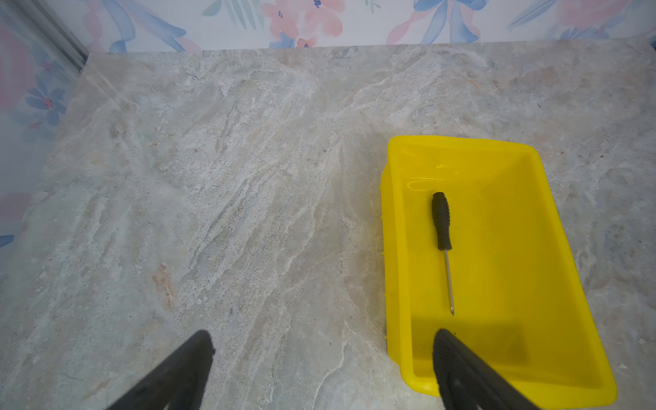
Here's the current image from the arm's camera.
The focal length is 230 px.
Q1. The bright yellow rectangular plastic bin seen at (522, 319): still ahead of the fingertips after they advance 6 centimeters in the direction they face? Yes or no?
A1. Yes

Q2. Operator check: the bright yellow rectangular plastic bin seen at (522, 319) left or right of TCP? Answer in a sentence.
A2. In the photo, the bright yellow rectangular plastic bin seen at (522, 319) is found to the right of the gripper.

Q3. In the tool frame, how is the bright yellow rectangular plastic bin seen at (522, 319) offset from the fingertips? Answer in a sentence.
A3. Measured from the fingertips in the gripper's own frame, the bright yellow rectangular plastic bin seen at (522, 319) lies 23.3 centimeters to the right, 13.8 centimeters down and 11.9 centimeters forward.

